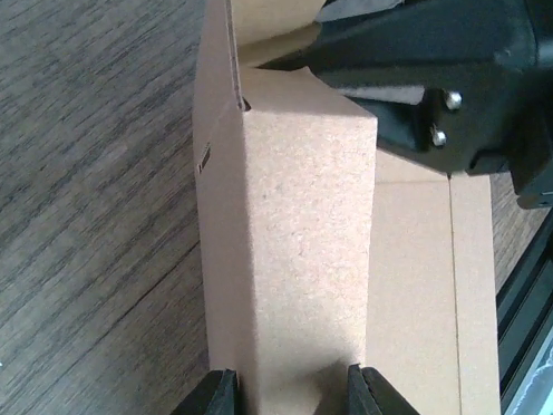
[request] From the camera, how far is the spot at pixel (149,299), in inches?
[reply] About 7.7 inches.
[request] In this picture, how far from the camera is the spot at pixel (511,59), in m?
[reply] The camera is 0.098 meters from the spot at pixel (511,59).
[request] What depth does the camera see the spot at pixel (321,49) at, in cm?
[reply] I'd say 11.9 centimeters.
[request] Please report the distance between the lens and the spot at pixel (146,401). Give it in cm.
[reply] 19.1 centimeters or so.
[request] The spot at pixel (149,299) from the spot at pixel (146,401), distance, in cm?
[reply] Best guess: 4.5 centimeters.
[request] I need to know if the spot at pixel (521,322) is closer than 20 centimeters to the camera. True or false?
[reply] false
